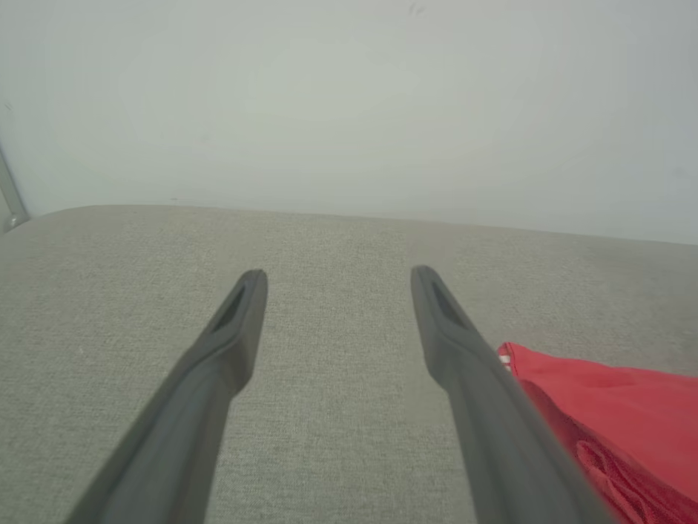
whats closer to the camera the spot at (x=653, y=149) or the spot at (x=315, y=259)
The spot at (x=315, y=259)
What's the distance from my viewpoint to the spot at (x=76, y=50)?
528 mm
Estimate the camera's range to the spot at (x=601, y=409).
222 mm
